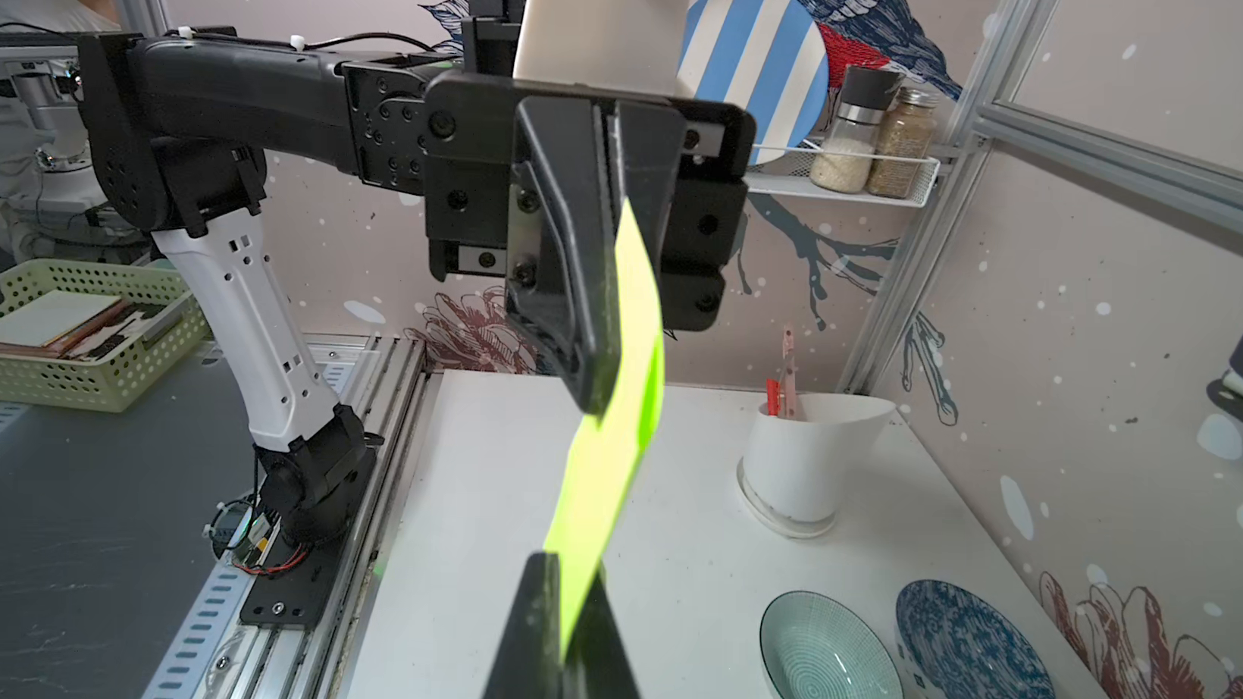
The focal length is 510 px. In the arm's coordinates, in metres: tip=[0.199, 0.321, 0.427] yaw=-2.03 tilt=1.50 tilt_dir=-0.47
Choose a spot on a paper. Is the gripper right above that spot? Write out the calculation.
Paper: at (612, 436)
Going straight down, the gripper lands at: (559, 579)
Gap right in the picture ≈ 0.005 m
Gap up in the picture ≈ 0.006 m
Picture right, in the arm's axes = (cos(yaw), sin(yaw)) = (cos(-2.03), sin(-2.03)) = (-0.443, -0.896)
Picture up, in the arm's axes = (-sin(yaw), cos(yaw)) = (0.896, -0.443)
Move = gap right × picture right + gap up × picture up = 0.005 × (-0.443, -0.896) + 0.006 × (0.896, -0.443) = (0.003, -0.007) m
Target = tip + move = (0.199, 0.321) + (0.003, -0.007) = (0.202, 0.314) m
Length of the move = √(0.003² + (-0.007)²) = 0.008 m
Lined up (within 0.02 m)? 0.008 < 0.02, so yes
